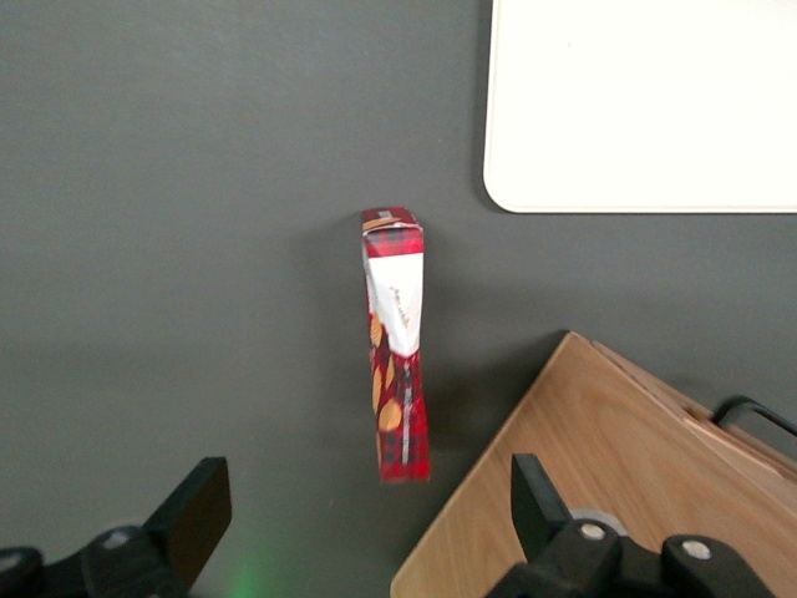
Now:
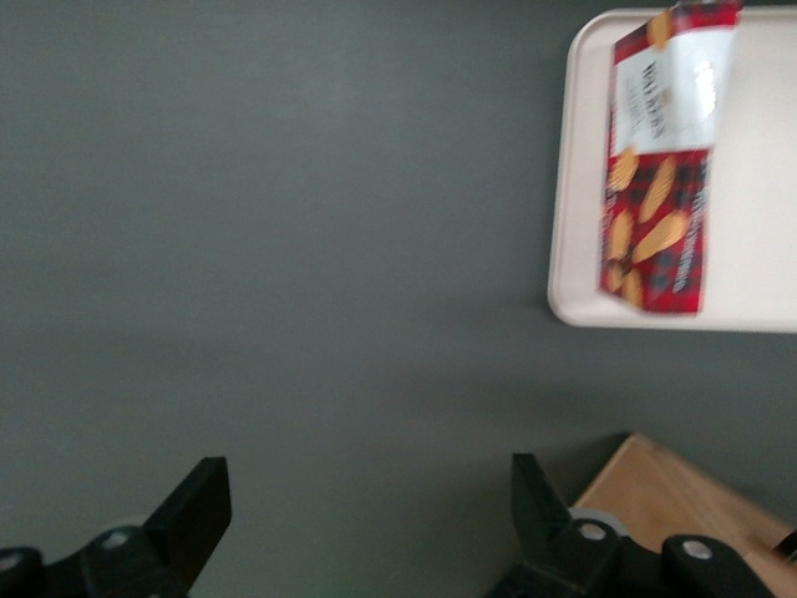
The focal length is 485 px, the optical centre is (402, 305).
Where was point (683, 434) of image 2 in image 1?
[618, 328]
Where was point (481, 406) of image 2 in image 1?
hidden
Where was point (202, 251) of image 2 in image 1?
[73, 137]
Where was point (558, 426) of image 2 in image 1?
[495, 328]
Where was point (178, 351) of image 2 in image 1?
[55, 265]
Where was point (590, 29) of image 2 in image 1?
out of view
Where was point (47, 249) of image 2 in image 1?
out of view
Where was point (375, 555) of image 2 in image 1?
[307, 483]
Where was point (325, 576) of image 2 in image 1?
[254, 512]
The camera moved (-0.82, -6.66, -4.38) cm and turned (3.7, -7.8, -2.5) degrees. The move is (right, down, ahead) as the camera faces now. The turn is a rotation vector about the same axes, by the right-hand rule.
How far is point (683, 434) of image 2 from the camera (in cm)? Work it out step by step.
In image 1: (618, 328)
Lens distortion: small
Corrected for the turn = (618, 328) rotated by (-3.7, 7.8, 2.5) degrees = (702, 374)
Parallax in y = 374 − 434 = -60 px
Pixels from centre = 374 − 305 = 69 px
Depth = (focal length × move down − pixels from centre × move ahead) ÷ parallax = (485 × (-6.66) − 69 × (-4.38)) ÷ (-60) = (-3230.1 − (-302.22)) ÷ (-60) = -2927.88 ÷ (-60) = 48.8 cm
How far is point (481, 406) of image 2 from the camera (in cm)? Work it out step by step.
In image 1: hidden, so can't triangulate
Depth ≈ 49.2 cm
